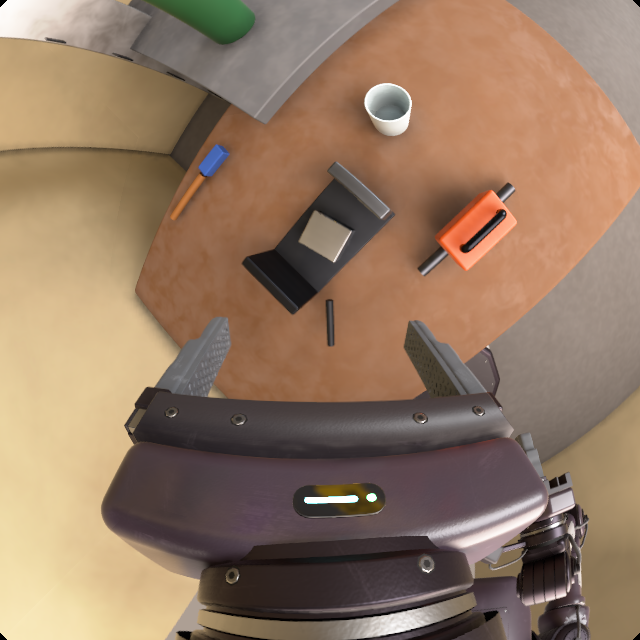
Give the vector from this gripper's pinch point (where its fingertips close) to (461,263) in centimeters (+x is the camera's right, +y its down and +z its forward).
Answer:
(16.0, -7.2, 10.7)

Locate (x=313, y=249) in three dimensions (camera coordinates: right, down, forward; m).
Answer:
(-0.009, -0.098, 0.365)

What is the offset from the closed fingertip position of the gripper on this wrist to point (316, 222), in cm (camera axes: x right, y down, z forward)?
(-0.4, -14.0, 18.7)

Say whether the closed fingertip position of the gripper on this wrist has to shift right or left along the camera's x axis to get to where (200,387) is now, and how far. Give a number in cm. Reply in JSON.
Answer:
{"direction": "left", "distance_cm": 5.3}

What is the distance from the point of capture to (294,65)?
0.234 m

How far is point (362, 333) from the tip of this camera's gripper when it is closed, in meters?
0.272

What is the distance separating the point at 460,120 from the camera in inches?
10.50

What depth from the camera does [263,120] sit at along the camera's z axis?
292 millimetres

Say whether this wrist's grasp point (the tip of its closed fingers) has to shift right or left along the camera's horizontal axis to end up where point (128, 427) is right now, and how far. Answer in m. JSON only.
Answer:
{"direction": "left", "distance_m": 0.064}

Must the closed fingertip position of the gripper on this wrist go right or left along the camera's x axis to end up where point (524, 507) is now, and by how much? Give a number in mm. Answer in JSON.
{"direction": "right", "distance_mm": 48}

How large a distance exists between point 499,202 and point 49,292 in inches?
32.47

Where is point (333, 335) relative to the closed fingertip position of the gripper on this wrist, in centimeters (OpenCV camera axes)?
(2.1, 1.5, 23.6)

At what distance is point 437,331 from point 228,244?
376 mm

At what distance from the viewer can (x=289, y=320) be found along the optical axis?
45.7 cm

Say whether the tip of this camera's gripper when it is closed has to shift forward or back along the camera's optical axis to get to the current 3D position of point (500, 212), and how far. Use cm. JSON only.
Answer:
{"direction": "forward", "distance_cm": 5.4}

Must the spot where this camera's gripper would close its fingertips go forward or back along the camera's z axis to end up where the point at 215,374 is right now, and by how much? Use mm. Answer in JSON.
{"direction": "back", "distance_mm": 31}

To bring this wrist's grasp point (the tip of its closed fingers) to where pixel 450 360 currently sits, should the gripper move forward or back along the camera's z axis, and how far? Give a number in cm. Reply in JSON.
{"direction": "back", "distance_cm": 4.4}

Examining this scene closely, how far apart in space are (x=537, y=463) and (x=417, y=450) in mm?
361

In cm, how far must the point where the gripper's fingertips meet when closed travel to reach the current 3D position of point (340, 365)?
30.6

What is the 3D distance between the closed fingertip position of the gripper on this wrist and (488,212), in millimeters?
238
